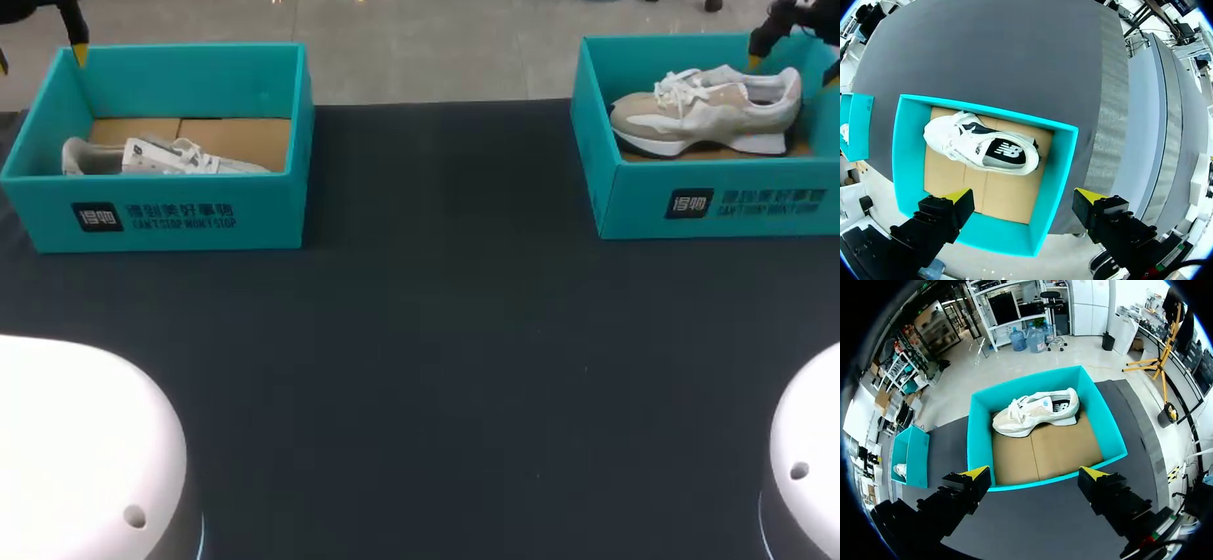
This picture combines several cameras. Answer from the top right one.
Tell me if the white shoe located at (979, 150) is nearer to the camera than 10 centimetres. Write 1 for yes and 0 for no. 0
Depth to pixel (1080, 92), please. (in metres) About 0.355 metres.
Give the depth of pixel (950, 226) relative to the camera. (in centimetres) About 6.4 centimetres.
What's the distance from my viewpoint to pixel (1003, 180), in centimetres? Pixel (1003, 180) sits about 35.5 centimetres away.
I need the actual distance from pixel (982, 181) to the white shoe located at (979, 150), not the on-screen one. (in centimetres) I'd say 15.9 centimetres.
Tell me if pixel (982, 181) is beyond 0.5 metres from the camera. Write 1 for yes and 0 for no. 0
